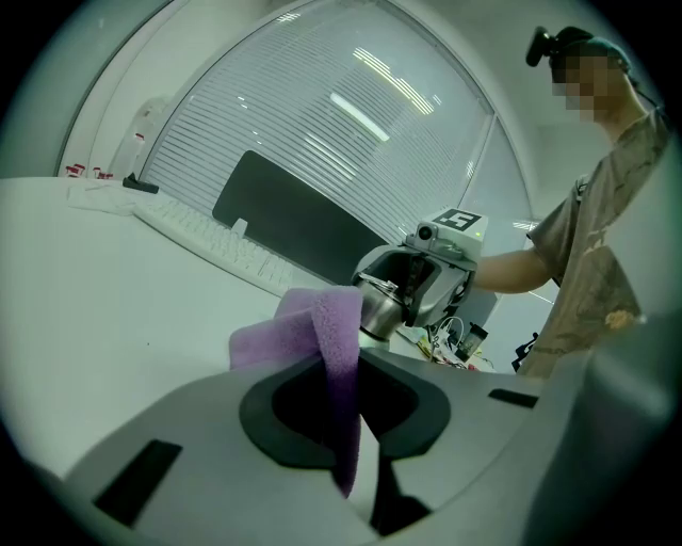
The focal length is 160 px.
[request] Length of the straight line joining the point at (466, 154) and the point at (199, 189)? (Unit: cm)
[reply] around 127.7 centimeters
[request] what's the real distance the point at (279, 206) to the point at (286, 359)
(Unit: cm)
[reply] around 49.1 centimeters
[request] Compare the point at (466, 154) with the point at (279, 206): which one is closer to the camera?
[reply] the point at (279, 206)
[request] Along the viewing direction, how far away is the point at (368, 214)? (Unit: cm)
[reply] around 61.0 centimeters
